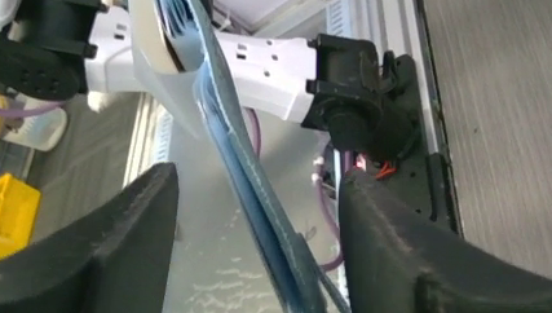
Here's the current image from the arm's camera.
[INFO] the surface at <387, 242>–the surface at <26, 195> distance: 364.1 centimetres
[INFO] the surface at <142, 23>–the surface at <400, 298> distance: 9.2 centimetres
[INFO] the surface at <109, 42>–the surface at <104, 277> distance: 40.8 centimetres
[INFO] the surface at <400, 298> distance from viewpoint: 7.3 centimetres
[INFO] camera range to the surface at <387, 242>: 9.1 centimetres
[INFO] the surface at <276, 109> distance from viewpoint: 49.7 centimetres
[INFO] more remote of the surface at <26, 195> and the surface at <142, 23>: the surface at <26, 195>
